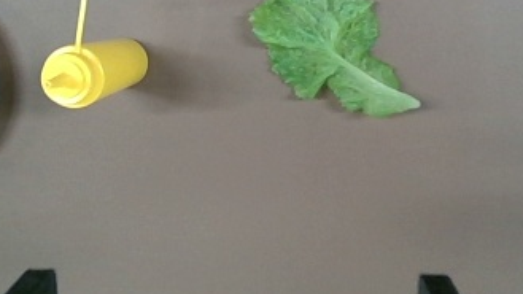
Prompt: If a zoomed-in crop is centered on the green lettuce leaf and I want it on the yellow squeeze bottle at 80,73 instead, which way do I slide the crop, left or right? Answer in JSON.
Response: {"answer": "left"}

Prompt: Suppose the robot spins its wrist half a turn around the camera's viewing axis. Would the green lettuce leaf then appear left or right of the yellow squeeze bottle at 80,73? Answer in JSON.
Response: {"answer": "left"}

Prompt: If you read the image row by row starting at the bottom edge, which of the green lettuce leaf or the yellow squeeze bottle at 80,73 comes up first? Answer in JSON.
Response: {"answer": "the yellow squeeze bottle"}

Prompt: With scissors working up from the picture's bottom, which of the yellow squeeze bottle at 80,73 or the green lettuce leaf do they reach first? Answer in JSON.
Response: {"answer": "the yellow squeeze bottle"}

